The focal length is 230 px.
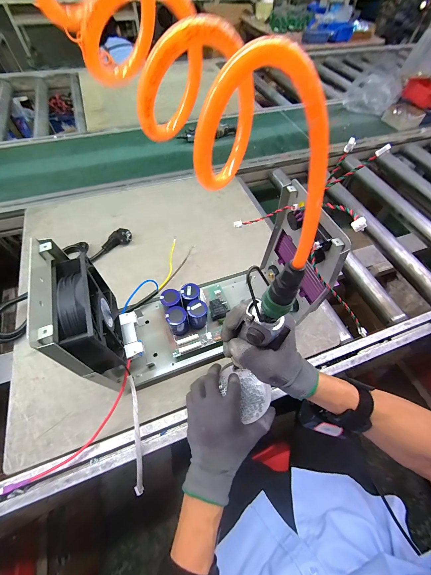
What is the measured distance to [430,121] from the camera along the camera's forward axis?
101.9 cm

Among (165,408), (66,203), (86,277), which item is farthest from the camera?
(66,203)

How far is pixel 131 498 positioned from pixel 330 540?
84.8 centimetres

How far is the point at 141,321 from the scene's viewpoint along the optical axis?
45.0 cm

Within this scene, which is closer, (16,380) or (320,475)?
(16,380)

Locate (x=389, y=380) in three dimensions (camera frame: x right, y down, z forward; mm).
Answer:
(730, 389, 967)

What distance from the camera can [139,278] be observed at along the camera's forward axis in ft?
1.709

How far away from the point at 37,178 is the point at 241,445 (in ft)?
3.047

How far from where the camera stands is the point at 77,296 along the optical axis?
0.258 meters

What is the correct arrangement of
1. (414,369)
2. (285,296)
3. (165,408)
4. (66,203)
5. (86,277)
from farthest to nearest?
(414,369), (66,203), (165,408), (86,277), (285,296)

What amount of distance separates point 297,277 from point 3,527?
0.802 meters

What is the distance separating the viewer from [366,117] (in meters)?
0.997

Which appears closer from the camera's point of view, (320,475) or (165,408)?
(165,408)

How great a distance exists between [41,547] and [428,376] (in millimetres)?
1254

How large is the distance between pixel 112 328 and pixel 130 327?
0.071 meters

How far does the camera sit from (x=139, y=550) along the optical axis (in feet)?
2.712

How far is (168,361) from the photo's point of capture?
41.7 centimetres

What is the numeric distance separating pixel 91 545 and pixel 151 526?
206mm

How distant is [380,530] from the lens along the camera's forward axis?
382mm

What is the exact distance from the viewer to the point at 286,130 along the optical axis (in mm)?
902

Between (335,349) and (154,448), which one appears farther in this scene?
(335,349)

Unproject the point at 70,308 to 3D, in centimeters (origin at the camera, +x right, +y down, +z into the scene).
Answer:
(-16.1, 2.3, 25.5)

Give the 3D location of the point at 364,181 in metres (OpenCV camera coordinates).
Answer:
(0.529, -0.375, 0.820)
